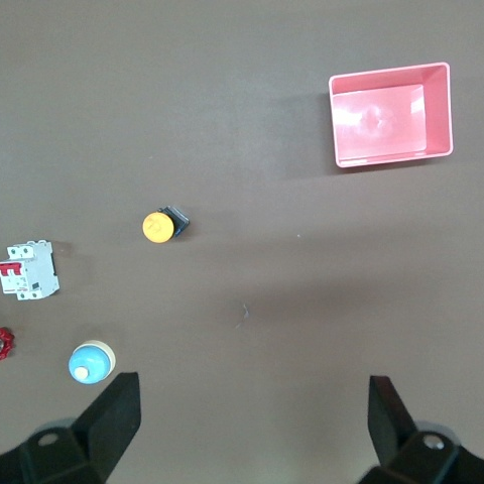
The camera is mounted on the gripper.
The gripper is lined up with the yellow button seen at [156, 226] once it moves 14.5 centimeters to the left and 4.3 centimeters up.
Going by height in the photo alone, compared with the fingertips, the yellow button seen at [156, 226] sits higher.
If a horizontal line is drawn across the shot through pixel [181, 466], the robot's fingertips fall above it.
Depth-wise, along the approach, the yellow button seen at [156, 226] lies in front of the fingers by 33.4 centimeters.
